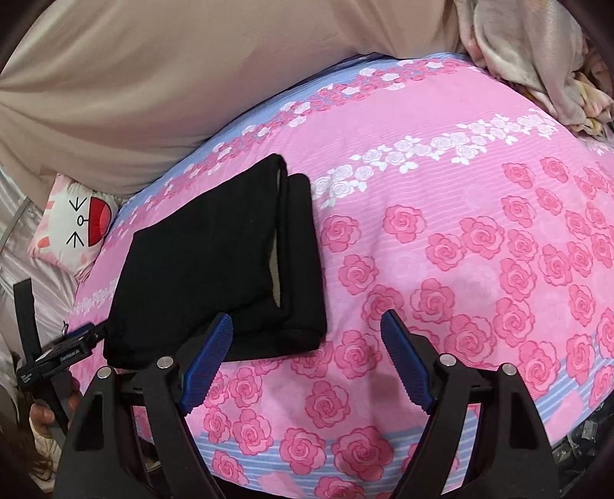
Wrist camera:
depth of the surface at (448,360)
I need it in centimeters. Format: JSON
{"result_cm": 6.7}
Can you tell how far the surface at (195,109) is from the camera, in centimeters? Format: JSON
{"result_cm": 43.6}
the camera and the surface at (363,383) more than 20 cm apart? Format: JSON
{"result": false}
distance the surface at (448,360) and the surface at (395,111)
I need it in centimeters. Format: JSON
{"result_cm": 32.5}
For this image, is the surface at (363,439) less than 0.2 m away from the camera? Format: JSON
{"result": true}
